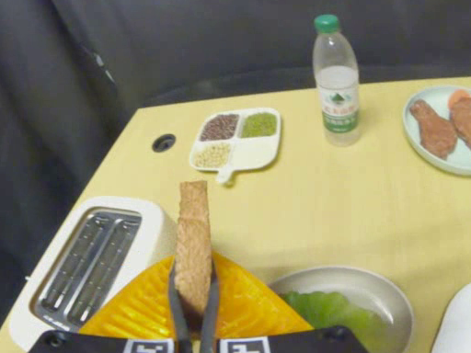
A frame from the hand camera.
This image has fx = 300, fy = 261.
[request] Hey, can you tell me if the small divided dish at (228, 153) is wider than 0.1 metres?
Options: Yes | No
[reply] Yes
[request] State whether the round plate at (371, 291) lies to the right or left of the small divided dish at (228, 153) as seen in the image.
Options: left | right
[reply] right
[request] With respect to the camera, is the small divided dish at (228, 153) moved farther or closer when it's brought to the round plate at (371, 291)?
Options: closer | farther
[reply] closer
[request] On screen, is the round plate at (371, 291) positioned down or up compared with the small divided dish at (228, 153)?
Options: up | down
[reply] down
